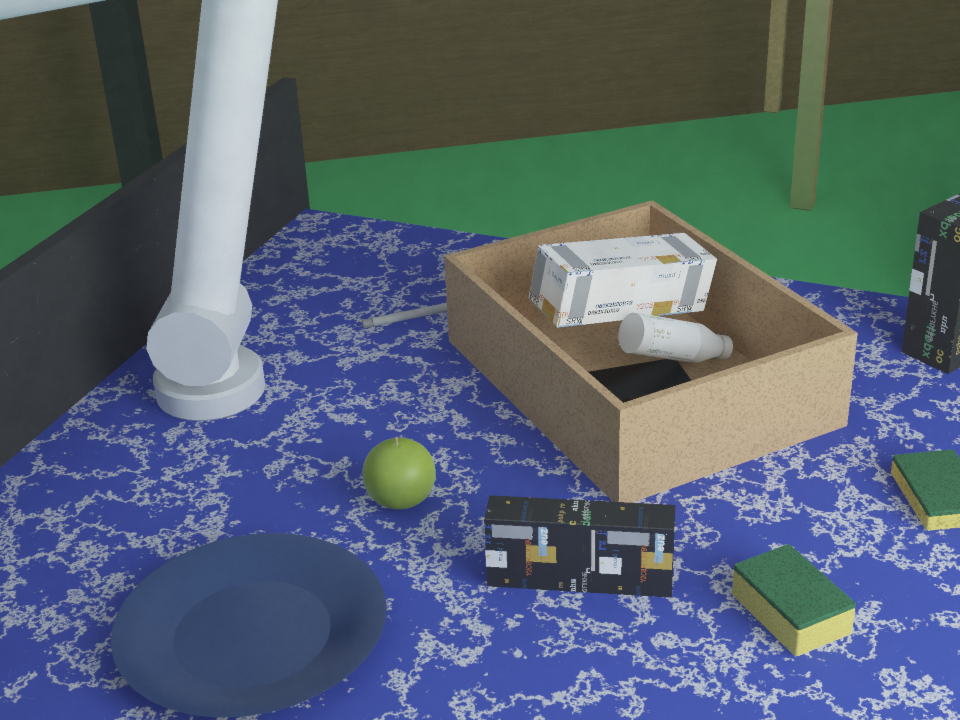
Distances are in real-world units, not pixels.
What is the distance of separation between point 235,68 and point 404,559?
0.527 m

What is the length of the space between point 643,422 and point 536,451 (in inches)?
6.76

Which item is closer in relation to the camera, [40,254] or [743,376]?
[743,376]

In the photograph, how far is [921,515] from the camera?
1.437 meters

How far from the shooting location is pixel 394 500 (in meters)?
1.463

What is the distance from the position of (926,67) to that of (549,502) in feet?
10.747

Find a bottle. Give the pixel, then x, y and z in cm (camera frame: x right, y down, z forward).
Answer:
(672, 339), at (22.2, -2.4, 164.7)

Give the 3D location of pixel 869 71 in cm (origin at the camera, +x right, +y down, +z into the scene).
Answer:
(114.2, -84.6, 418.7)

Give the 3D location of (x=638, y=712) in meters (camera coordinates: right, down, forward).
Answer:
(0.137, 0.304, 1.233)

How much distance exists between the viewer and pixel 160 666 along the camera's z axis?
4.238 feet

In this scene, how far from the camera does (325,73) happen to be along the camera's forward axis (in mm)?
3879

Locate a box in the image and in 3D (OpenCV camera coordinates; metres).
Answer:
(621,278), at (0.161, -0.093, 1.626)

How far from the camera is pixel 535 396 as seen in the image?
1599 millimetres

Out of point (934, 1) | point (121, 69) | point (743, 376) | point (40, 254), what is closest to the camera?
point (743, 376)

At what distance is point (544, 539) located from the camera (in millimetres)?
1344

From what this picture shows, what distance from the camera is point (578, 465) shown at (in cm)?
154.6

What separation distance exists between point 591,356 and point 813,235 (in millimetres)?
1895

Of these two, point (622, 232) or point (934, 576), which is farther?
point (622, 232)

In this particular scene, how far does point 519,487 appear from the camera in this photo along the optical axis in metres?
1.521
